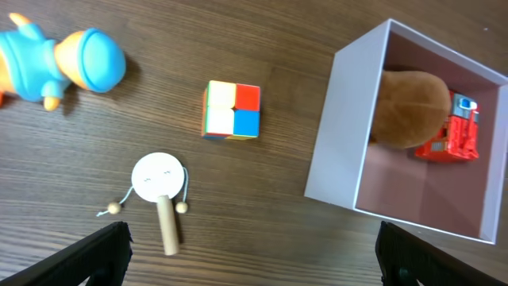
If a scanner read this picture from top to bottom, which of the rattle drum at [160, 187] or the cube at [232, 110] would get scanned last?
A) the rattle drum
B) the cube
A
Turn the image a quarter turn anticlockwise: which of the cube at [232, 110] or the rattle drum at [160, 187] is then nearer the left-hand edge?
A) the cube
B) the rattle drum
A
